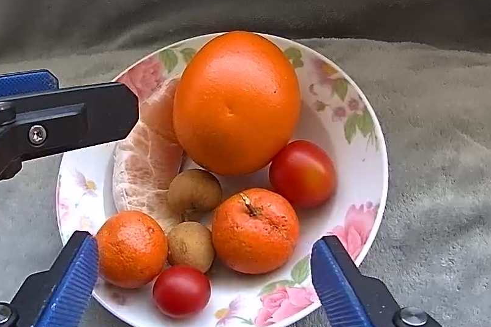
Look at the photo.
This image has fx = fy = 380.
Is the large round orange seen at <238, 97>'s width bigger than 0.09 meters? Yes or no?
no

So how far away from us is the small red tomato seen at <303, 174> in this picture?
The small red tomato seen at <303, 174> sits about 0.174 meters away.

Using depth, how far is the large round orange seen at <238, 97> from the small red tomato seen at <303, 174>?
Close to 0.048 meters.

